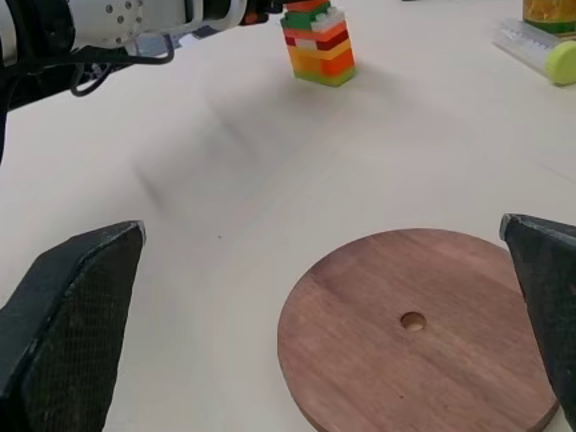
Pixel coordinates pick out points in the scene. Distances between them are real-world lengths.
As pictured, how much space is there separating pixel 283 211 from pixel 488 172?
0.148 metres

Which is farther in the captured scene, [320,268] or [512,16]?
[512,16]

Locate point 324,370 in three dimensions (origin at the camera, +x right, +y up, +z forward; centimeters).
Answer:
(1.8, -7.5, 26.2)

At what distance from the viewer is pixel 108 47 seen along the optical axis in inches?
14.47

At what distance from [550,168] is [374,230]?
0.430ft

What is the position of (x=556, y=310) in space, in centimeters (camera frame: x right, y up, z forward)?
(4.3, -1.5, 8.6)

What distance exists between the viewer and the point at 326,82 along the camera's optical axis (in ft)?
1.746

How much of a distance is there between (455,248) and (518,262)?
213mm

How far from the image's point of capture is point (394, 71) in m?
0.528

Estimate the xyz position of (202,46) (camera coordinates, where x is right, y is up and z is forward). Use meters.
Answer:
(-0.117, 0.233, 0.704)

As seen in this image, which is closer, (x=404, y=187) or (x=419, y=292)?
(x=419, y=292)

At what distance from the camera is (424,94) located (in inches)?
18.95

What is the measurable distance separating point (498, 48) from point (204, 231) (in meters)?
0.351

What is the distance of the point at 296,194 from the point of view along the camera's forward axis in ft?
1.315

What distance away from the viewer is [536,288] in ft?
0.302

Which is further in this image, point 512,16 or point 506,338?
point 512,16

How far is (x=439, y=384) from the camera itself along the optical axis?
0.243 m

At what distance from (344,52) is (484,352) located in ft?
1.147

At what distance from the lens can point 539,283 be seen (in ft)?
0.298

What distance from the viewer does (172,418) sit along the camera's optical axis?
272 millimetres

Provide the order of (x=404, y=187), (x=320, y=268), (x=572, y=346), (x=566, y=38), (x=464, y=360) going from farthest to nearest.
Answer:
(x=566, y=38) > (x=404, y=187) > (x=320, y=268) > (x=464, y=360) > (x=572, y=346)

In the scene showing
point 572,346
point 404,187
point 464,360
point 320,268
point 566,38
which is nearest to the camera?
point 572,346

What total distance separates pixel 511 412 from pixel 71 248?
0.687ft
